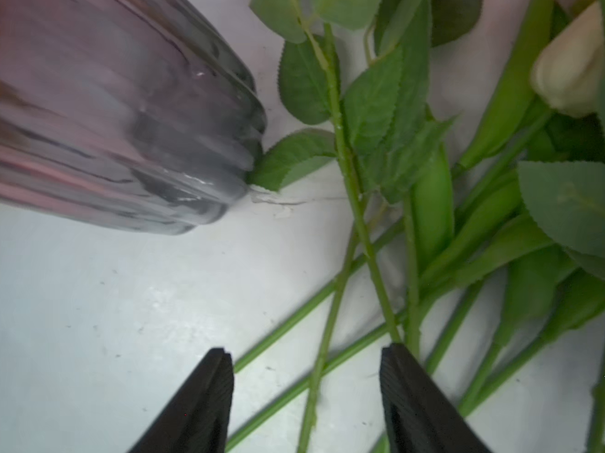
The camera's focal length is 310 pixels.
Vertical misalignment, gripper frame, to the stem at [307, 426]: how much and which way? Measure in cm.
Down by 9.1 centimeters
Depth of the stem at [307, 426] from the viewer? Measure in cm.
16.3 centimeters
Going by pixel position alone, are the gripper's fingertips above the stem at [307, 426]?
Yes
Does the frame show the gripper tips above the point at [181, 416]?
Yes
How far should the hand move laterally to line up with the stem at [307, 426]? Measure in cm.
Right by 0.1 centimeters
